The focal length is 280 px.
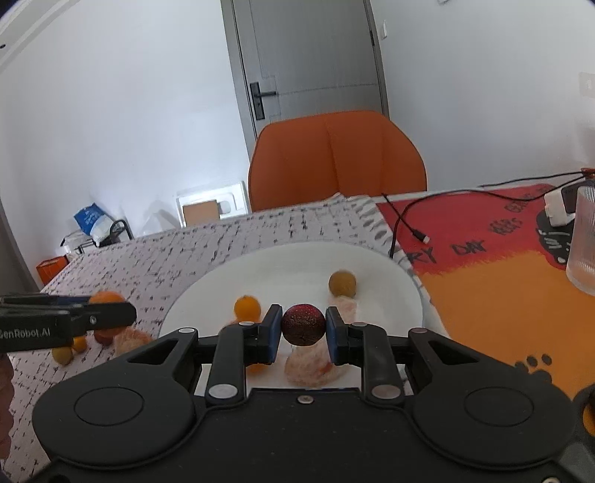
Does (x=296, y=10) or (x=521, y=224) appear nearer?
(x=521, y=224)

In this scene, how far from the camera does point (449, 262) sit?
0.964ft

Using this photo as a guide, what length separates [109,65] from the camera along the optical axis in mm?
1230

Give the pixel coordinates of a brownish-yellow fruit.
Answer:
[342,283]

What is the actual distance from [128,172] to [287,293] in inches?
74.61

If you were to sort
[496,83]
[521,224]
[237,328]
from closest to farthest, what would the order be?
[237,328] < [521,224] < [496,83]

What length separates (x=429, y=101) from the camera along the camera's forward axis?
1.036m

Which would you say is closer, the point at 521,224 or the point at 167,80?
the point at 521,224

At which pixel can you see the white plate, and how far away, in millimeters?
(298,264), 284 millimeters

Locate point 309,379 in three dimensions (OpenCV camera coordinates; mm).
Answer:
(2, 88, 168)

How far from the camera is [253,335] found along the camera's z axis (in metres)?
0.097

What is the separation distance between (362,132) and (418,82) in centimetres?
66.7

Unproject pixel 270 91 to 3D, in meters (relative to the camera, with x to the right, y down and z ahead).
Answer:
(-0.207, -0.911, 1.458)

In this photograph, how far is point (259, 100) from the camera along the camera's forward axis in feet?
4.847

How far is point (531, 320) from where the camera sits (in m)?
0.187

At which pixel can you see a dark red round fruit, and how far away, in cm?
(303,324), 11.8 cm

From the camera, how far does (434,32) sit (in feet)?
2.519

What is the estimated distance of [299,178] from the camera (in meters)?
0.721

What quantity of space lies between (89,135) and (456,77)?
222.3cm

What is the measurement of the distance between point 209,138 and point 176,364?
175.2 centimetres
